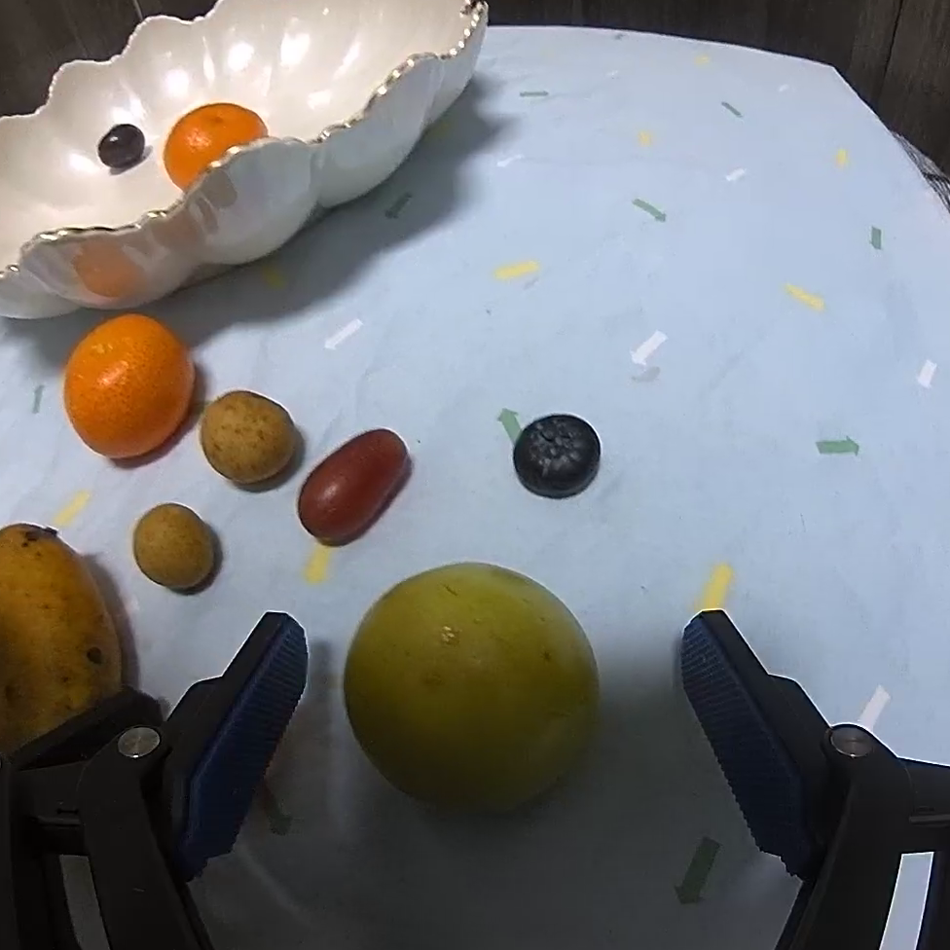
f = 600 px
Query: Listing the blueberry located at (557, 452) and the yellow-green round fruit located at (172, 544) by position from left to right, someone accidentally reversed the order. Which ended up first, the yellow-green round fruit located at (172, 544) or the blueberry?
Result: the blueberry
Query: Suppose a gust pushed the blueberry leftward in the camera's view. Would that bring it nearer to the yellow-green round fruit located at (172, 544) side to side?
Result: yes
